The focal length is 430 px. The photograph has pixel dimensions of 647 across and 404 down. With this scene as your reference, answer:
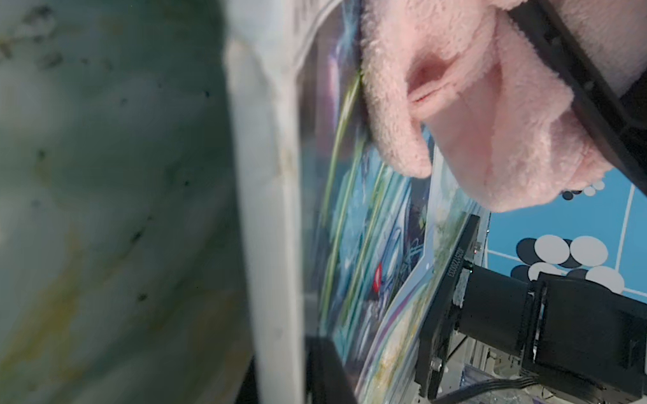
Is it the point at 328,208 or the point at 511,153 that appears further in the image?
the point at 511,153

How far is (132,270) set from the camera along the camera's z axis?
7.2cm

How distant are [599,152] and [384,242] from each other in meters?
0.080

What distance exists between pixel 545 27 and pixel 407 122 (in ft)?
0.153

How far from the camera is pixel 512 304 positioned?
42.2 cm

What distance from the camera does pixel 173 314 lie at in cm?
8.6

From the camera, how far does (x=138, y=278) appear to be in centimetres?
7.4

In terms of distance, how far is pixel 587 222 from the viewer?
68.4 cm

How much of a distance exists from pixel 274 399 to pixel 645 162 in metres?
0.130

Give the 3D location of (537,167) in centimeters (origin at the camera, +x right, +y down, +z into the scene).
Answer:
(6.8, -1.2, 14.5)

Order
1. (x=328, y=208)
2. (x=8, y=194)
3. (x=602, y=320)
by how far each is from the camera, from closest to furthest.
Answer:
(x=8, y=194) → (x=328, y=208) → (x=602, y=320)

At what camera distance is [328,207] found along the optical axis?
0.110 m

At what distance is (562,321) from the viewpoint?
1.333 ft

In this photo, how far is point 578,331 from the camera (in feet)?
1.315

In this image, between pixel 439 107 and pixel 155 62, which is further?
pixel 439 107

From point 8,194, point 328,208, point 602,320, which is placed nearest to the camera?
point 8,194

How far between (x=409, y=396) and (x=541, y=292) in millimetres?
151

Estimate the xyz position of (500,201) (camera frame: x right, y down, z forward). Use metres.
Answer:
(0.061, -0.002, 0.159)

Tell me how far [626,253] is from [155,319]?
29.84 inches

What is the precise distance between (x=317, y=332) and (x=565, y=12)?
11.0cm

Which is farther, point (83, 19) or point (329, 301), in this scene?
point (329, 301)

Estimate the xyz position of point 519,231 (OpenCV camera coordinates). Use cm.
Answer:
(30.9, 3.6, 73.4)

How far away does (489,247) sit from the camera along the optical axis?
76.7 centimetres
